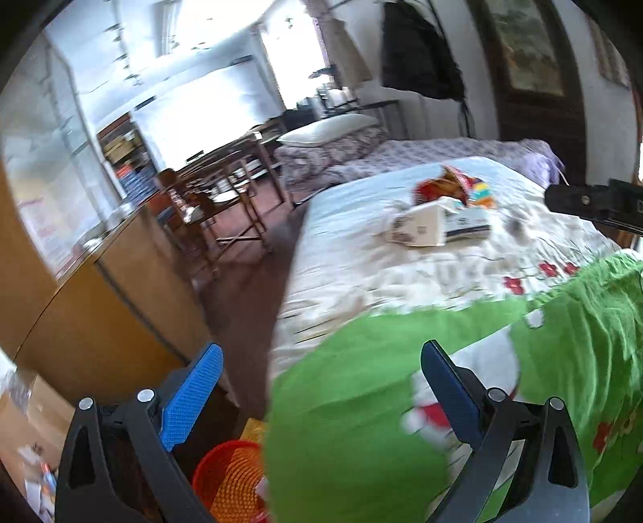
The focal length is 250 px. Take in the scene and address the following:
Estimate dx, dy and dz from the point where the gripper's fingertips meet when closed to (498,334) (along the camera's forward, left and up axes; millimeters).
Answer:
(12, -128, -9)

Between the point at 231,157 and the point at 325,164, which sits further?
the point at 325,164

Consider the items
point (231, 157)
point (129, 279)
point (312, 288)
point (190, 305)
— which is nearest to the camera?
point (312, 288)

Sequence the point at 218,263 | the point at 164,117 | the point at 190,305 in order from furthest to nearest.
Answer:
1. the point at 164,117
2. the point at 218,263
3. the point at 190,305

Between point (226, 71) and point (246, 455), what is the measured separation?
13.692 ft

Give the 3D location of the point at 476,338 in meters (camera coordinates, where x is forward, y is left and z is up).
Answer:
(0.170, -0.126, -0.052)

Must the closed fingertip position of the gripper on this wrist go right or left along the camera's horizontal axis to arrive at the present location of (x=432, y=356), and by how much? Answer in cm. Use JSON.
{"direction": "right", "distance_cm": 4.8}

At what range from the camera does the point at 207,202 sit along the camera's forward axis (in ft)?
4.262

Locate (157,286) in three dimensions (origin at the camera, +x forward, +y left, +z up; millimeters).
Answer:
(734, 584, -42)

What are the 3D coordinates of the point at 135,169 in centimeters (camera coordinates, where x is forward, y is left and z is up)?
(256.3, 268.4, 150.2)

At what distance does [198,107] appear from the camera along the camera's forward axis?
255.3 centimetres

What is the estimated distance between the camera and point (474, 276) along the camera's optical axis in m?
0.234

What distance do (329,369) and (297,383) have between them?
0.086 ft

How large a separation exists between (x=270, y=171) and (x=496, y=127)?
6.337ft

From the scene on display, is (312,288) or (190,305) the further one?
(190,305)

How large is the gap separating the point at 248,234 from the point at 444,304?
5.728 ft

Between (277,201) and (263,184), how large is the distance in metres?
1.049

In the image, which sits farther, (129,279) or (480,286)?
(129,279)

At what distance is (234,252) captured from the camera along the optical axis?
179.5 centimetres

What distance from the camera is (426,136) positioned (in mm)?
1624

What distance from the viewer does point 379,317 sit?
0.678ft

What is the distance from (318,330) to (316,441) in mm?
130

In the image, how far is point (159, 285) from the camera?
2.521 feet

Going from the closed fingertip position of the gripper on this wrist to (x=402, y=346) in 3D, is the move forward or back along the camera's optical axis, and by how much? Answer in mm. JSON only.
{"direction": "forward", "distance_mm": 40}

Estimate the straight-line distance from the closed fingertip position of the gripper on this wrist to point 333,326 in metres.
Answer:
0.118

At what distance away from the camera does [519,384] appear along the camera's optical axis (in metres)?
0.112

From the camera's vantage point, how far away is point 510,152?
2.698ft
